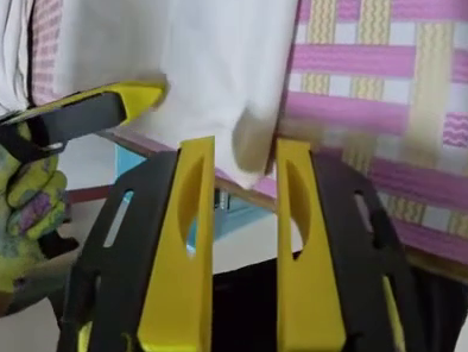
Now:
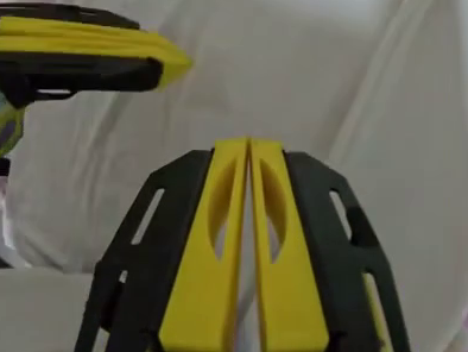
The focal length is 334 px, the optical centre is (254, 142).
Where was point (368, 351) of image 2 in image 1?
on the gripper
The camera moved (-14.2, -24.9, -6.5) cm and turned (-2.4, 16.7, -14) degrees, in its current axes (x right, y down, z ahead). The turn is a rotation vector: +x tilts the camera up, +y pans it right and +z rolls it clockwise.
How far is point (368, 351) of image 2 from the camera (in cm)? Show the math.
Match in image 1: it moves with the camera, so can't triangulate
Estimated depth ≈ 5.6 cm
